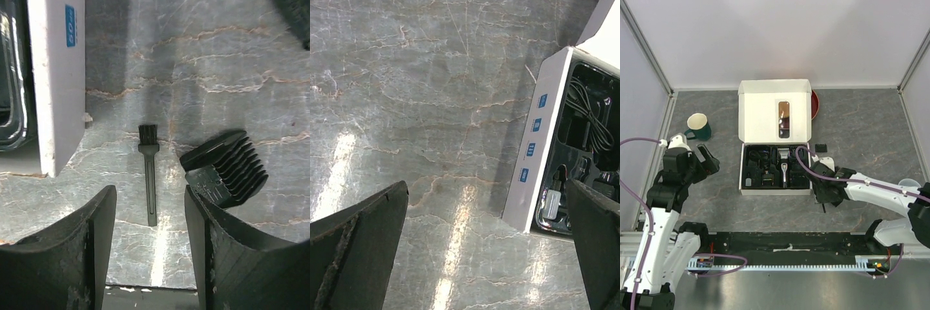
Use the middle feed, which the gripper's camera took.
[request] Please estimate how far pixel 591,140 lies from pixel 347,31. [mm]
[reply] Roughly 299 mm in a straight line.
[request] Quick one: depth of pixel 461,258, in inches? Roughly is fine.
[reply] I'd estimate 13 in.
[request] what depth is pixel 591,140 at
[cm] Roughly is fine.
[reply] About 33 cm.
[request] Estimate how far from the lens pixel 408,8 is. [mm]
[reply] That's 300 mm.
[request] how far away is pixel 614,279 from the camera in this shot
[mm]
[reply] Somewhere near 88 mm.
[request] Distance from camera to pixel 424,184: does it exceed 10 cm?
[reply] yes
